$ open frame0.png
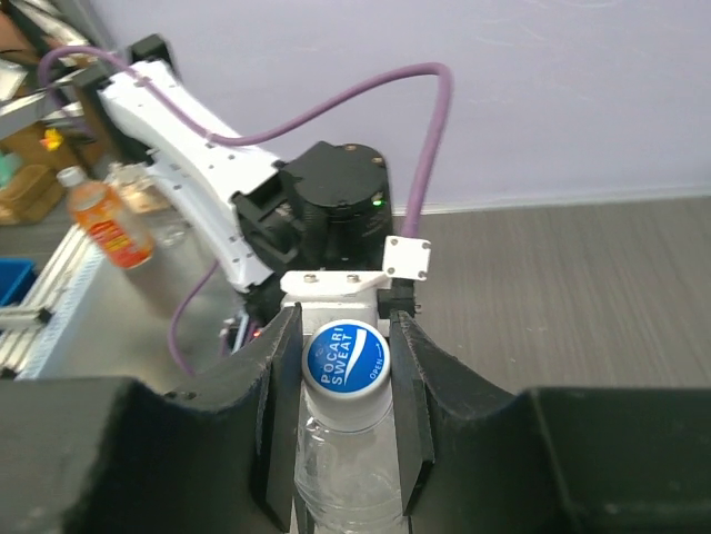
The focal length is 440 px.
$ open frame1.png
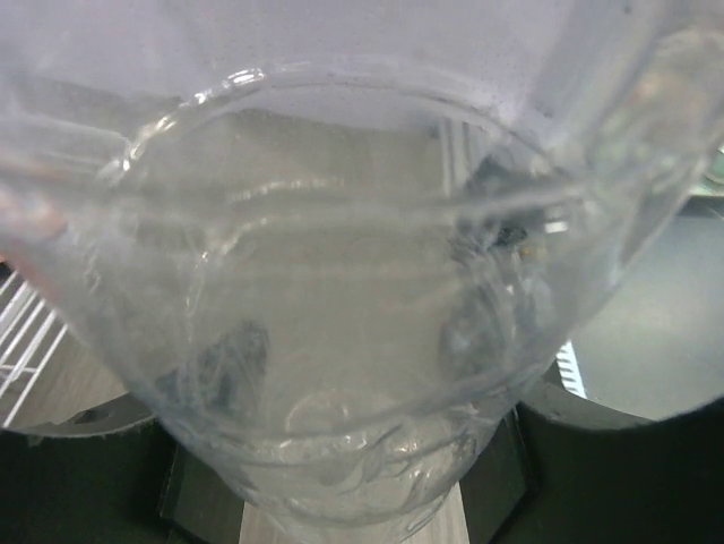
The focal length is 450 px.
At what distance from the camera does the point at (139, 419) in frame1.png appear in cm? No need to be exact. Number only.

7

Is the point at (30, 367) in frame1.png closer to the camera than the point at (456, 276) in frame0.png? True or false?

True

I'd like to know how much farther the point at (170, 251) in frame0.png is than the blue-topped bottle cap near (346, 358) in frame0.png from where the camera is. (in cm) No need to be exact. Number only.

71

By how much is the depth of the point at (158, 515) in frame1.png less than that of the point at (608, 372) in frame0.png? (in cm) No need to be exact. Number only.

49

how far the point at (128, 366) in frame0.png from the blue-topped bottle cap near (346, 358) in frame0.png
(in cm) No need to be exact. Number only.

68

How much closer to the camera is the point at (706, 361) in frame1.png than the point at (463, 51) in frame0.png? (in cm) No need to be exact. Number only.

12

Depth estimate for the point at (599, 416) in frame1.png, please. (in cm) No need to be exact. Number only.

7

